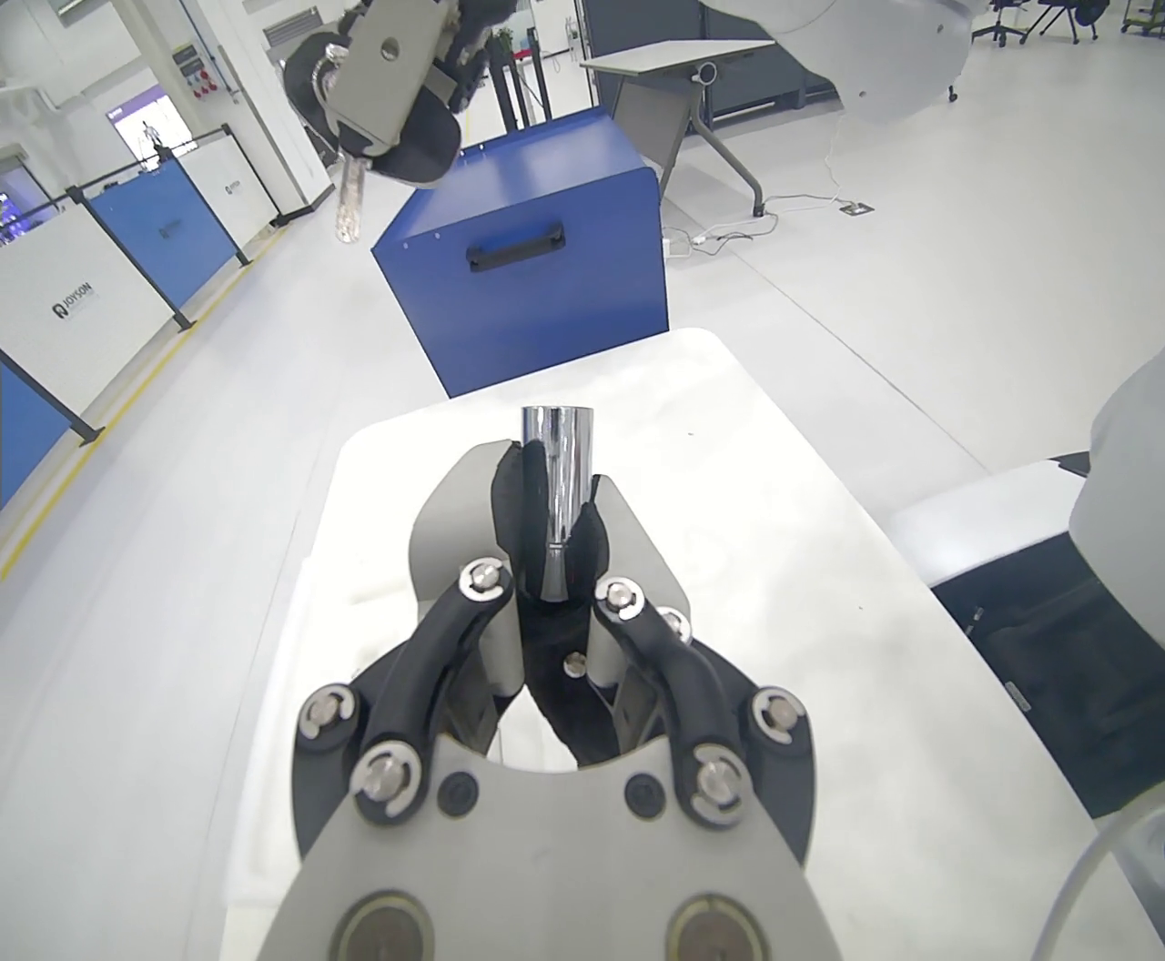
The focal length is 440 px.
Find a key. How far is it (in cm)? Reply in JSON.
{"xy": [352, 198], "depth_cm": 14.0}
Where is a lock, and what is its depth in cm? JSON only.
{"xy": [557, 463], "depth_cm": 11.1}
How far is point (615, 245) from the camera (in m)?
0.618
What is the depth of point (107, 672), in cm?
132.9
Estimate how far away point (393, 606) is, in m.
0.428
